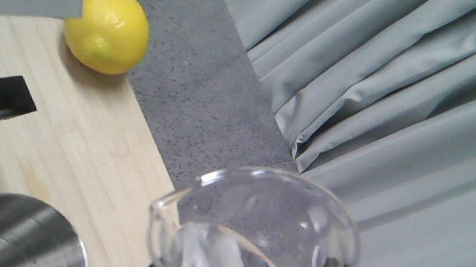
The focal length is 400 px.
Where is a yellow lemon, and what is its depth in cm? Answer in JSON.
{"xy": [107, 28], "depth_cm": 30.7}
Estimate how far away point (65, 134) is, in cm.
30.6
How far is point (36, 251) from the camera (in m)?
0.139
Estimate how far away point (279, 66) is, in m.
0.664
